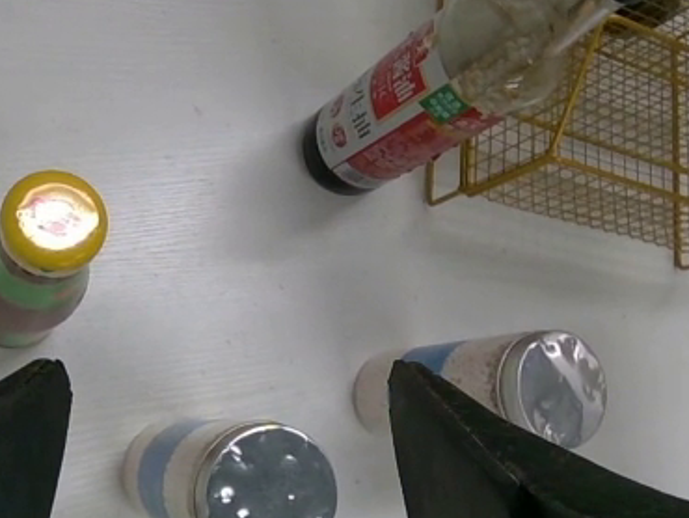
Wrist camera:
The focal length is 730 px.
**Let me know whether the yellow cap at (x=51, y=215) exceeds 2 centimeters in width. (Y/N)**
Y

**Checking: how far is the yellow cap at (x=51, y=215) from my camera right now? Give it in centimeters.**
~22.7 centimeters

